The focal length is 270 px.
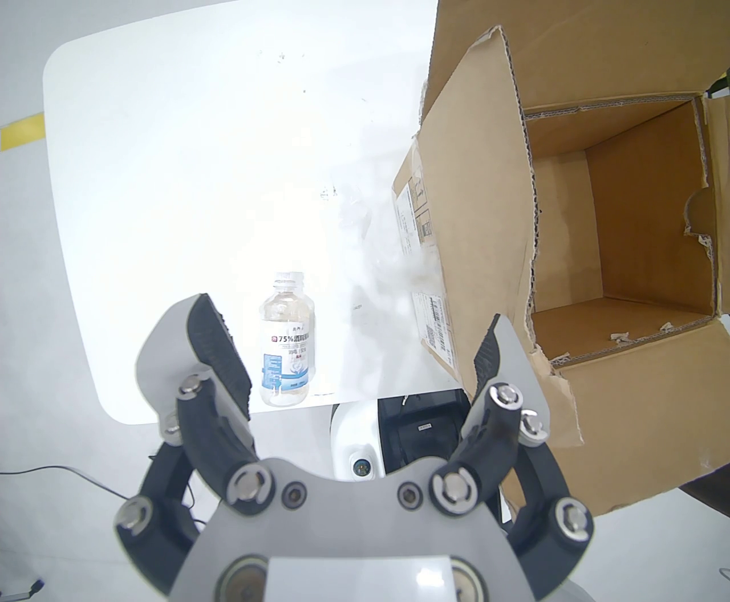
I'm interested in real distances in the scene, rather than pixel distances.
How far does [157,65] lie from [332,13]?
25.3cm

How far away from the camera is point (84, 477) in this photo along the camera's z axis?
1040 millimetres

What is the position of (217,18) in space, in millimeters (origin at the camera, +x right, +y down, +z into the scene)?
(-190, -393, 341)

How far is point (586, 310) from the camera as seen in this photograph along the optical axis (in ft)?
1.11

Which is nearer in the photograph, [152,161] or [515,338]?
[515,338]

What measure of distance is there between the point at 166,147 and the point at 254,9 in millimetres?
224

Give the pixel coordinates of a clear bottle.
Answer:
[288, 342]

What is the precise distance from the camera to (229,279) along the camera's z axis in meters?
0.39

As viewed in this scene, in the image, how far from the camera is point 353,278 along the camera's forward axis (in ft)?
1.32

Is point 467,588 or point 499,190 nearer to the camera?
point 467,588

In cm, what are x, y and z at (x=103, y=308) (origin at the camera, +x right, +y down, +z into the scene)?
(-37.7, 0.7, 38.8)

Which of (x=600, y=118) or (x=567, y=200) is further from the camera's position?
(x=567, y=200)

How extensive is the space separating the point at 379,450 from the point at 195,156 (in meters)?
0.75

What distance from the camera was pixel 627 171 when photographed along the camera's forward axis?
303mm

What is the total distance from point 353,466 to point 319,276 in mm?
565

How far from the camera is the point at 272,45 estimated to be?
350mm

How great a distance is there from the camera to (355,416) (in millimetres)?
733

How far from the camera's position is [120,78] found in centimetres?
34.6
